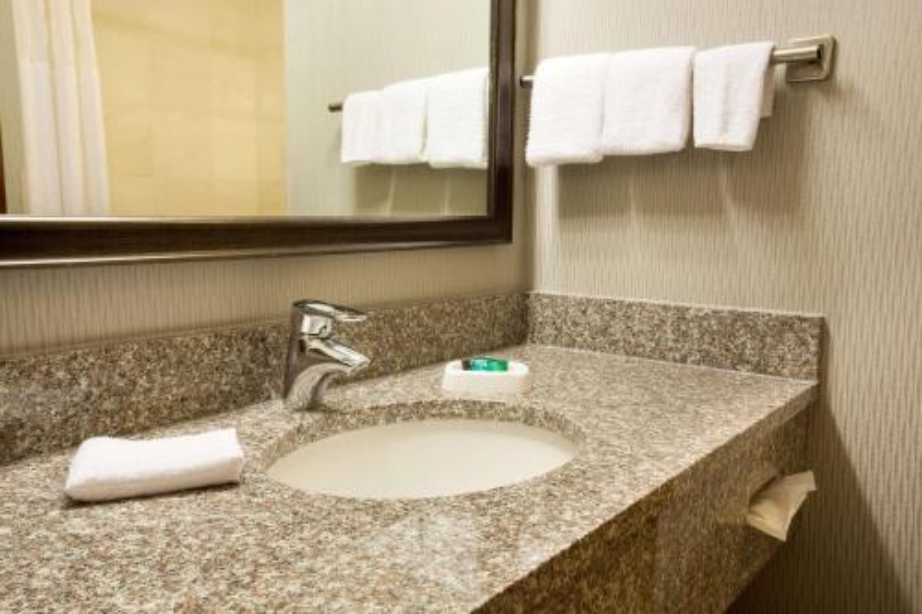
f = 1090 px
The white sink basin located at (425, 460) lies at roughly 133.5 cm from the camera.
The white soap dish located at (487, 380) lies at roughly 137.1 cm from the camera.
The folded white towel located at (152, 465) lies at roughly 102.7 cm from the camera.
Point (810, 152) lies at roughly 141.3 cm from the camera.
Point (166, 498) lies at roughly 101.9 cm from the camera.
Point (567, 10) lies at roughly 162.2 cm from the camera.
